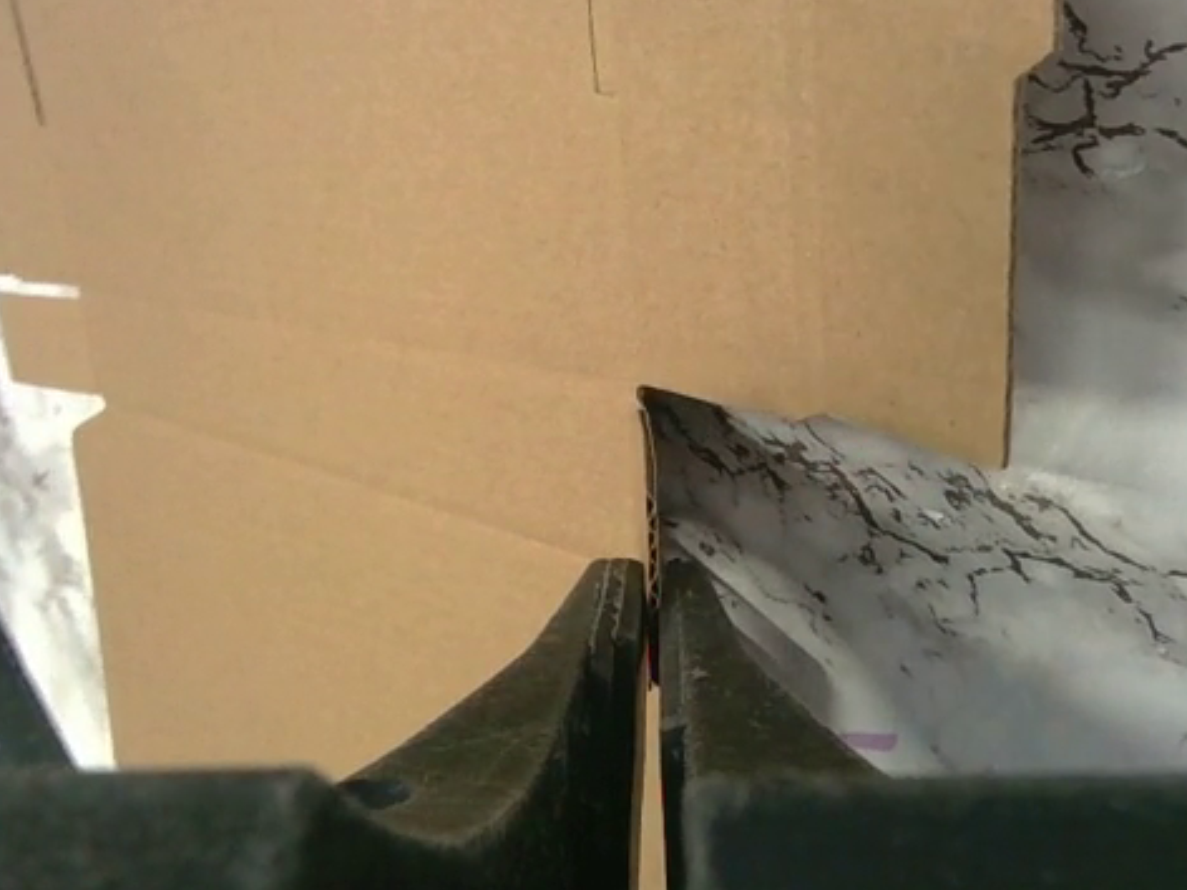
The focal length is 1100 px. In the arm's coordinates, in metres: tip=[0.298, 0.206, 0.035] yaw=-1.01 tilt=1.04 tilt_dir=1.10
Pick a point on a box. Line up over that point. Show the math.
Box: at (476, 129)
Going straight down, the gripper lands at: (760, 563)
Gap right in the image ≈ -0.036 m
Gap up in the image ≈ 0.067 m
Image right, in the arm's axes = (cos(yaw), sin(yaw)) = (cos(-1.01), sin(-1.01)) = (0.532, -0.847)
Image up, in the arm's axes = (-sin(yaw), cos(yaw)) = (0.847, 0.532)
Move = gap right × image right + gap up × image up = -0.036 × (0.532, -0.847) + 0.067 × (0.847, 0.532) = (0.038, 0.066) m
Goal = tip + move = (0.298, 0.206) + (0.038, 0.066) = (0.336, 0.272) m
Distance to move = √(0.038² + 0.066²) = 0.076 m
Lined up before moving (within 0.02 m)? 0.076 ≥ 0.02, so no
